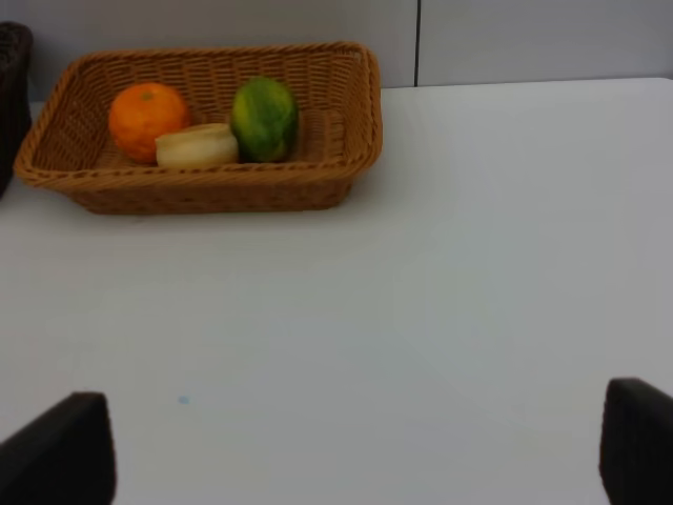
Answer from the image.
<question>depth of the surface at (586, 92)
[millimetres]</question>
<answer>665 millimetres</answer>
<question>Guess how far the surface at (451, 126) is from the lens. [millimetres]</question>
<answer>638 millimetres</answer>
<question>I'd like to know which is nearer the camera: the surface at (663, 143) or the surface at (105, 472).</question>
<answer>the surface at (105, 472)</answer>
